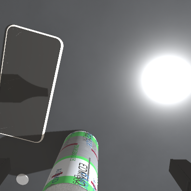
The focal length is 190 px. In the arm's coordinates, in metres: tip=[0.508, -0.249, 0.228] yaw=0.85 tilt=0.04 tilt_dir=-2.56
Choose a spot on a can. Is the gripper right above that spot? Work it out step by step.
Can: pixel (72, 183)
Spot straight below the gripper: (96, 98)
Gap right in the picture ≈ -0.019 m
Gap up in the picture ≈ -0.048 m
Picture right, in the arm's axes = (cos(yaw), sin(yaw)) = (cos(0.85), sin(0.85)) = (0.660, 0.751)
Picture up, in the arm's axes = (-sin(yaw), cos(yaw)) = (-0.751, 0.660)
Move = gap right × picture right + gap up × picture up = -0.019 × (0.660, 0.751) + (-0.048) × (-0.751, 0.660) = (0.024, -0.046) m
New position = tip + move = (0.508, -0.249) + (0.024, -0.046) = (0.532, -0.295) m
Distance to move = √(0.024² + (-0.046)²) = 0.052 m
Lined up (within 0.02 m)? 0.052 ≥ 0.02, so no
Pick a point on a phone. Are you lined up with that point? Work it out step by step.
Phone: pixel (26, 83)
Spot straight below the gripper: (96, 98)
Gap right in the picture ≈ -0.098 m
Gap up in the picture ≈ 0.022 m
Picture right, in the arm's axes = (cos(yaw), sin(yaw)) = (cos(0.85), sin(0.85)) = (0.660, 0.751)
Picture up, in the arm's axes = (-sin(yaw), cos(yaw)) = (-0.751, 0.660)
Move = gap right × picture right + gap up × picture up = -0.098 × (0.660, 0.751) + 0.022 × (-0.751, 0.660) = (-0.081, -0.059) m
New position = tip + move = (0.508, -0.249) + (-0.081, -0.059) = (0.427, -0.308) m
Distance to move = √((-0.081)² + (-0.059)²) = 0.100 m
Lined up (within 0.02 m)? 0.100 ≥ 0.02, so no
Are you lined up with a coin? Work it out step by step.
Coin: pixel (22, 179)
Spot straight below the gripper: (96, 98)
Gap right in the picture ≈ -0.119 m
Gap up in the picture ≈ -0.135 m
Picture right, in the arm's axes = (cos(yaw), sin(yaw)) = (cos(0.85), sin(0.85)) = (0.660, 0.751)
Picture up, in the arm's axes = (-sin(yaw), cos(yaw)) = (-0.751, 0.660)
Move = gap right × picture right + gap up × picture up = -0.119 × (0.660, 0.751) + (-0.135) × (-0.751, 0.660) = (0.023, -0.178) m
New position = tip + move = (0.508, -0.249) + (0.023, -0.178) = (0.531, -0.427) m
Distance to move = √(0.023² + (-0.178)²) = 0.179 m
Lined up (within 0.02 m)? 0.179 ≥ 0.02, so no
